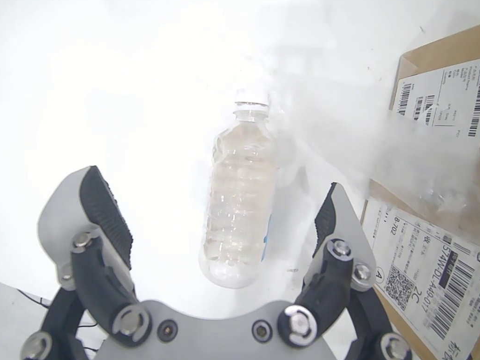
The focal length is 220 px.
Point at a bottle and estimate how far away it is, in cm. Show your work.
Position in the image: (245, 156)
Endpoints: (229, 287), (254, 88)
Apparent size = √((254 - 229)² + (287 - 88)²) = 201 px
Real size ≈ 17.6 cm
Distance from the camera = focal length · real size / apparent size = 220 · 17.6 / 201 = 19.3 cm
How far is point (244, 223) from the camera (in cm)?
19.3
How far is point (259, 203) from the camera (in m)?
0.193
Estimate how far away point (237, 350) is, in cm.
5.4
